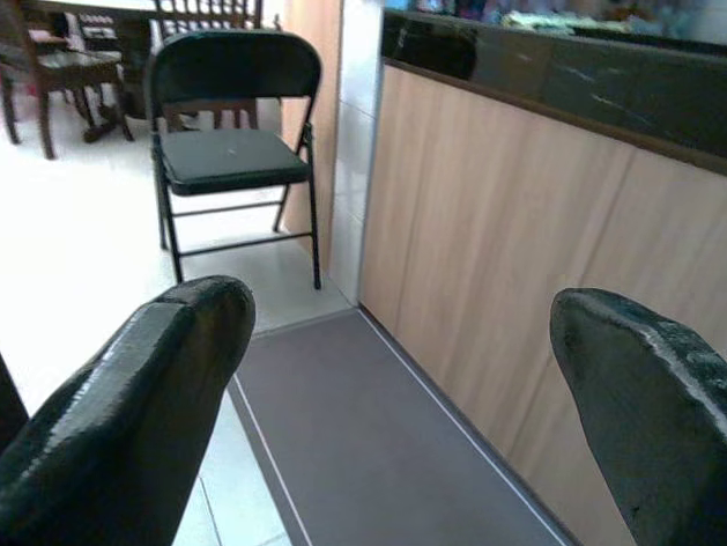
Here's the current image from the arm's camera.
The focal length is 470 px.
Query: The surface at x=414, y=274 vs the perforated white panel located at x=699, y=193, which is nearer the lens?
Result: I can't spot any perforated white panel.
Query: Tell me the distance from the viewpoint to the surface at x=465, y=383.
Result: The image puts the surface at x=465, y=383 at a depth of 1.111 m.
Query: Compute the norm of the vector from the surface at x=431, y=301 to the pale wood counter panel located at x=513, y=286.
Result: From the surface at x=431, y=301 to the pale wood counter panel located at x=513, y=286 it is 0.282 m.
